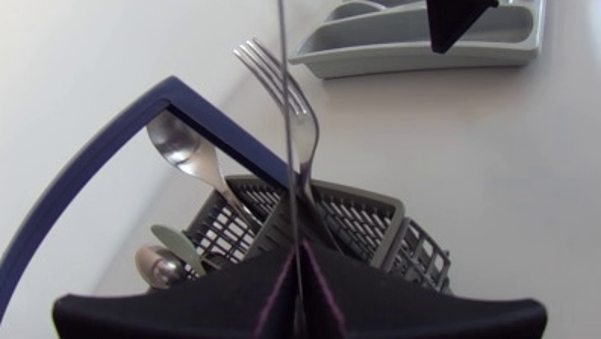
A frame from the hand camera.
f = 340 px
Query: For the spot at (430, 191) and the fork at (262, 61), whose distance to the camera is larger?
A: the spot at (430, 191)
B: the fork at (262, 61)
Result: A
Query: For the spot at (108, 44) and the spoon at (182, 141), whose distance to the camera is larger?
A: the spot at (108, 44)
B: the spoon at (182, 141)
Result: A
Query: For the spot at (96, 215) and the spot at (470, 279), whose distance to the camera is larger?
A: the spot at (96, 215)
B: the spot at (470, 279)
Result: A
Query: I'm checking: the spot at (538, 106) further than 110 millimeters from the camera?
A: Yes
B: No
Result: A
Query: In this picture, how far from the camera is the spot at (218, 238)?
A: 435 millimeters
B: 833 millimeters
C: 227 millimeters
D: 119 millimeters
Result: C
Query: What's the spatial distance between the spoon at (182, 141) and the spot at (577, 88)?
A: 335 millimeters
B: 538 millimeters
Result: A
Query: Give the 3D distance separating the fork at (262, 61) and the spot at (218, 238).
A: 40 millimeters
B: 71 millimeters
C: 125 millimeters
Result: C
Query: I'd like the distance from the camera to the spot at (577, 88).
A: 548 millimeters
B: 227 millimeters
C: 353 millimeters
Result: B
